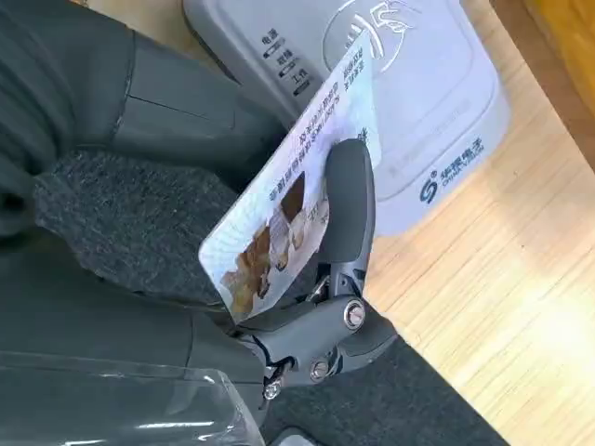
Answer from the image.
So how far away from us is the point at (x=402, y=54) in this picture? 5.7 in
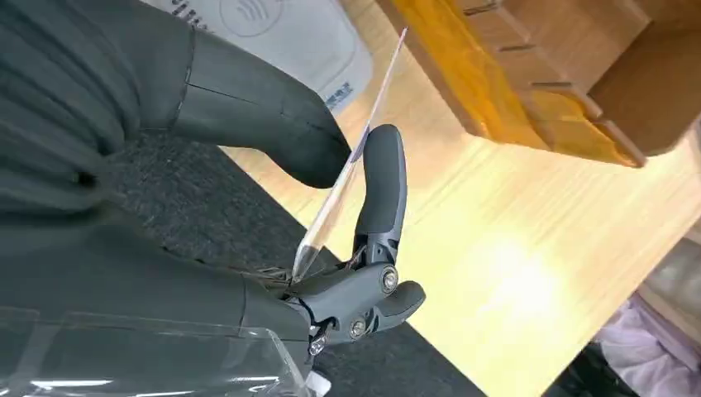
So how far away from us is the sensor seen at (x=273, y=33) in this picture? 7.3 in
